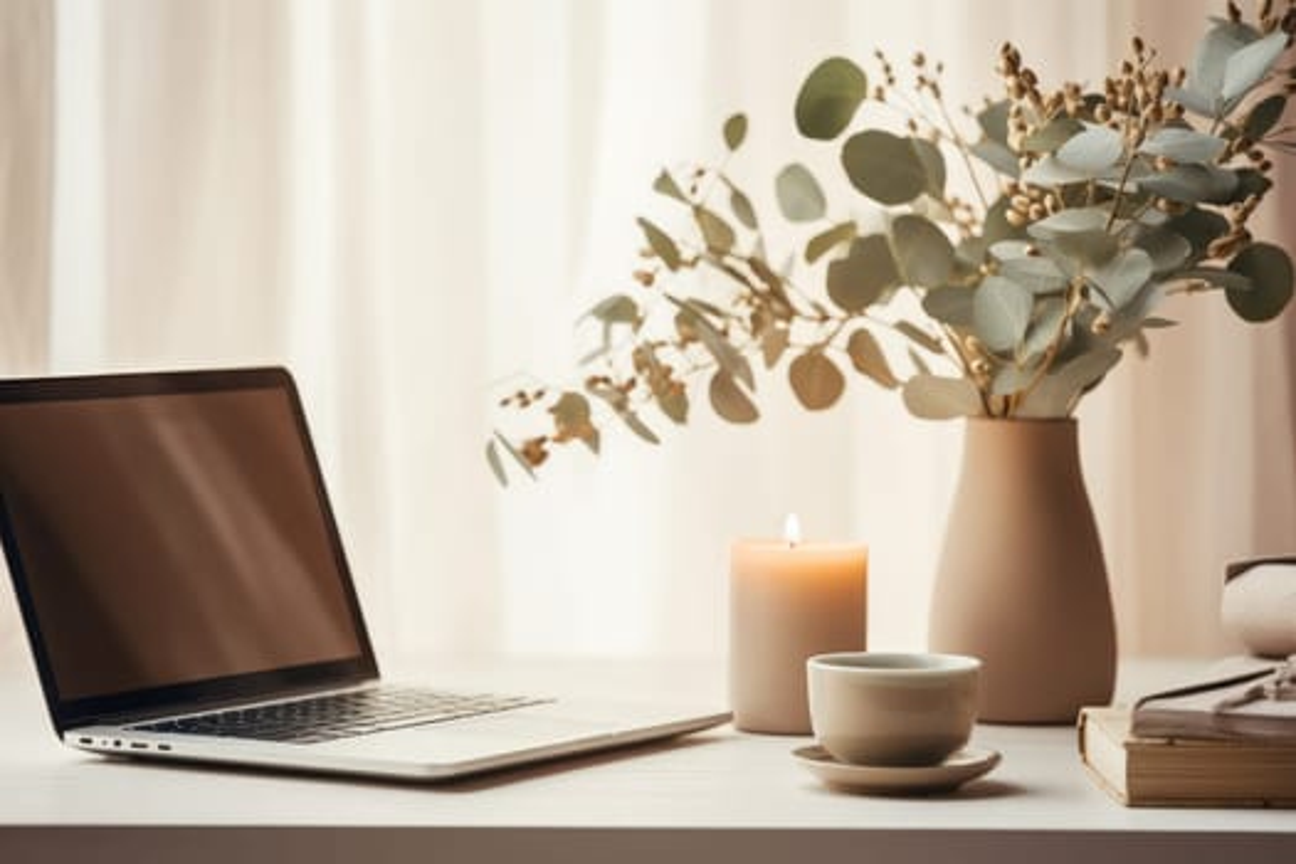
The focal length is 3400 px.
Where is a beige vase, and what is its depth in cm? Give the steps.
Position in the image: (1025, 576)
Endpoints: (1010, 420), (1040, 722)
Size in the image = sqrt((1040 - 1010)^2 + (722 - 420)^2) = 303 px
Real size ≈ 18.1 cm
Distance = focal length * real size / size in the image = 3400 * 18.1 / 303 = 203.1 cm
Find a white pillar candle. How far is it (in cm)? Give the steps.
Position in the image: (788, 623)
Endpoints: (754, 729), (815, 544)
Size in the image = sqrt((815 - 754)^2 + (729 - 544)^2) = 195 px
Real size ≈ 11.5 cm
Distance = focal length * real size / size in the image = 3400 * 11.5 / 195 = 200.5 cm
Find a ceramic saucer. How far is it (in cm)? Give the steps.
Position in the image: (899, 773)
Endpoints: (805, 768), (998, 761)
Size in the image = sqrt((998 - 805)^2 + (768 - 761)^2) = 193 px
Real size ≈ 10.1 cm
Distance = focal length * real size / size in the image = 3400 * 10.1 / 193 = 177.9 cm
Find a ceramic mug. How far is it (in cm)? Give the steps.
Position in the image: (892, 704)
Endpoints: (810, 704), (976, 707)
Size in the image = sqrt((976 - 810)^2 + (707 - 704)^2) = 166 px
Real size ≈ 8.7 cm
Distance = focal length * real size / size in the image = 3400 * 8.7 / 166 = 178.2 cm
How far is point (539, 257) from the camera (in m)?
2.642
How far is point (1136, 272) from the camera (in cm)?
188.9
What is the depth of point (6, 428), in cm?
196.1
